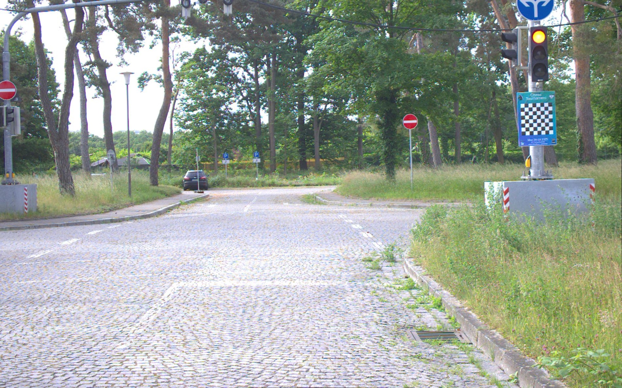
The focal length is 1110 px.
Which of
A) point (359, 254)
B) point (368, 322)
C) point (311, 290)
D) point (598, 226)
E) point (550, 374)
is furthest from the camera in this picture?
point (359, 254)

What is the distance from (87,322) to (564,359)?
539 centimetres

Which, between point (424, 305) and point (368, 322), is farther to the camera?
point (424, 305)

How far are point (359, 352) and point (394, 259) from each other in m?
8.41

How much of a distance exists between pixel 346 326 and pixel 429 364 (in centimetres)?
183

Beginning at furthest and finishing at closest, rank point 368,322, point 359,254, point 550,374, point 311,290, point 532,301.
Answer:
point 359,254 > point 311,290 > point 368,322 > point 532,301 > point 550,374

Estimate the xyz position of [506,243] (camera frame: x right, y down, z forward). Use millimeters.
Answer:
(2401, 653, 13522)

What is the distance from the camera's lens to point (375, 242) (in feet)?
68.7

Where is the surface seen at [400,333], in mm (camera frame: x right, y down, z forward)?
(840, 1319, 10226)

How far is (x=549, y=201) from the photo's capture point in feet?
55.6

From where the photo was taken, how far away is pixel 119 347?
9.15m

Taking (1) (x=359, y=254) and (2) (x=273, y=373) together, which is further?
(1) (x=359, y=254)

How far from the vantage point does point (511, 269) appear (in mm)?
12075

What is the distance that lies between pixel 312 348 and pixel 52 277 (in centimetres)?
764

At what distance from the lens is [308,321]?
10.7 metres

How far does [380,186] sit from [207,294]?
35.0m

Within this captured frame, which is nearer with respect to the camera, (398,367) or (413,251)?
(398,367)

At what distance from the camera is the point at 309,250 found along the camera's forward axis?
62.6 feet

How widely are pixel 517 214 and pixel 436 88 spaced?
33.4 meters

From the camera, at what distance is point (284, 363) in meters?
8.37

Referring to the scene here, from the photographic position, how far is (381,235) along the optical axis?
22.8 m

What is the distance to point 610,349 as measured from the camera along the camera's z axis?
24.8ft

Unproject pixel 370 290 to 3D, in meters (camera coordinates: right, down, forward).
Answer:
(0.74, 1.21, 13.46)
